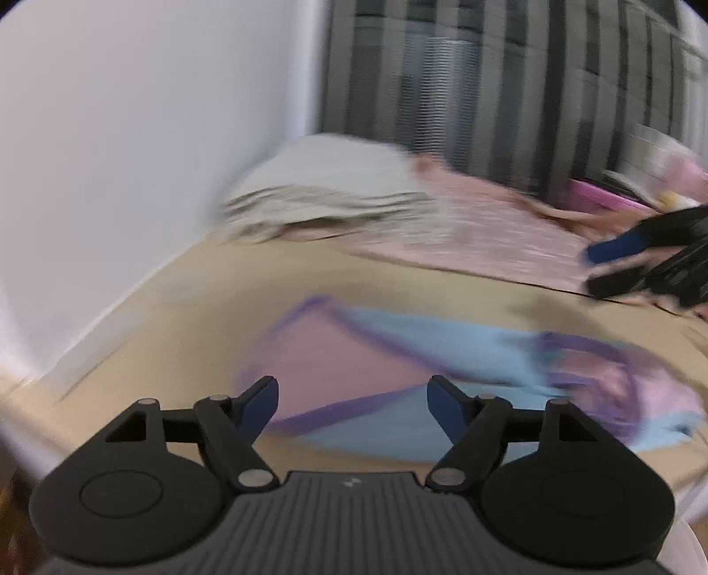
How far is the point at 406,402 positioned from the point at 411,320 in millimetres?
97

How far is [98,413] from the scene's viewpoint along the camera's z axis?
0.165 metres

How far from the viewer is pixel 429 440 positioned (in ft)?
0.595

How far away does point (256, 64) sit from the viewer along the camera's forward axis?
498mm

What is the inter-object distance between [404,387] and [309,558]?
0.613ft

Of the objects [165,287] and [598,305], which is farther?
[598,305]

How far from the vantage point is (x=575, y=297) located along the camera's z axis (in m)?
0.374

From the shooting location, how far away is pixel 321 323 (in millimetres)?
281

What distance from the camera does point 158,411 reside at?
3.17 inches

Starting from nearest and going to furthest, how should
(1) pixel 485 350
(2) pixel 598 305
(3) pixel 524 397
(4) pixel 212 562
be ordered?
(4) pixel 212 562
(3) pixel 524 397
(1) pixel 485 350
(2) pixel 598 305

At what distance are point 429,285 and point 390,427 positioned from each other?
21.0 centimetres

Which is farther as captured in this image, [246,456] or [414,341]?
[414,341]

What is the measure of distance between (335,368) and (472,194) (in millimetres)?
736

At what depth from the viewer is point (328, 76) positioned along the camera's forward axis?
756 mm

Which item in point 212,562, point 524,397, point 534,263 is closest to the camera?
point 212,562

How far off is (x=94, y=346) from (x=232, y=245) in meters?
0.245

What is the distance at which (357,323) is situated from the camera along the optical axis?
0.918 ft

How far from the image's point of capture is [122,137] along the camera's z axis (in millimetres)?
239

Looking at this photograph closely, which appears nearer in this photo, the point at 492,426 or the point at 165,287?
the point at 492,426

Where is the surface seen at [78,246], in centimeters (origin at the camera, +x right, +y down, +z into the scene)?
(-24.4, -4.9, 21.6)

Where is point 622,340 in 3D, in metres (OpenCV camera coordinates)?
(0.311, 0.044, 0.289)

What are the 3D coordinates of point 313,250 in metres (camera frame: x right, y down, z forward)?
(-0.052, -0.067, 0.426)

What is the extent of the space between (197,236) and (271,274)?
165mm
